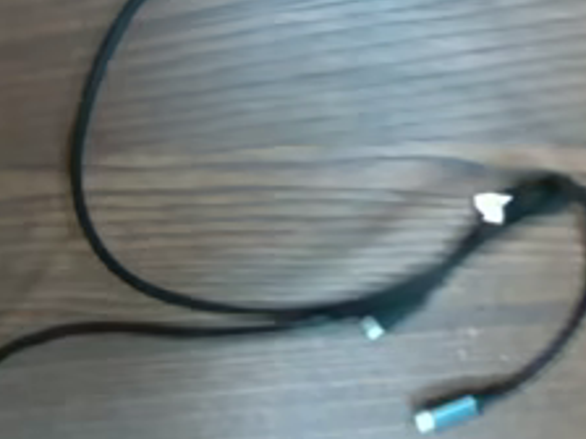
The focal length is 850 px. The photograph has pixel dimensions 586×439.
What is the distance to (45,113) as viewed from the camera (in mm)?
341

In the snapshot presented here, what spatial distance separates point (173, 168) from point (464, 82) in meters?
0.122

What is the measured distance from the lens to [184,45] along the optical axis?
340 millimetres

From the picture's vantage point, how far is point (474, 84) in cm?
35.1

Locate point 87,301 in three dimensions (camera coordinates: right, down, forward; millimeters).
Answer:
(-79, 33, 354)

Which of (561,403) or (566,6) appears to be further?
(561,403)

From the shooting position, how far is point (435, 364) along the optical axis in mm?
372

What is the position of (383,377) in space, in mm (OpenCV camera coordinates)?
(40, 70, 371)

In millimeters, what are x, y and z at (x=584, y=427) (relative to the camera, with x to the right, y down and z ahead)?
(139, 99, 384)

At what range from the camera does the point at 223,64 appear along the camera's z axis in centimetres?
34.3

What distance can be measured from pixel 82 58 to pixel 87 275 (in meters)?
0.083

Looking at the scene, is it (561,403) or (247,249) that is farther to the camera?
(561,403)

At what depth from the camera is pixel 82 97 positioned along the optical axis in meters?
0.339

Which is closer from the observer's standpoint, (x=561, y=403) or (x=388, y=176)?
(x=388, y=176)

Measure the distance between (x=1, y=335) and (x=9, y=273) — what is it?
0.026m

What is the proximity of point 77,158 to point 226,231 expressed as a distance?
62 mm

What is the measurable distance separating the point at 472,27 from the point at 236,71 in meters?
0.097

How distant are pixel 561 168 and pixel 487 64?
0.184 ft

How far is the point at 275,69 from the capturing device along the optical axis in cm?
34.4

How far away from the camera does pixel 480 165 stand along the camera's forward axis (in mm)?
357

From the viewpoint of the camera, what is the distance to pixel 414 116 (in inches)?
13.84
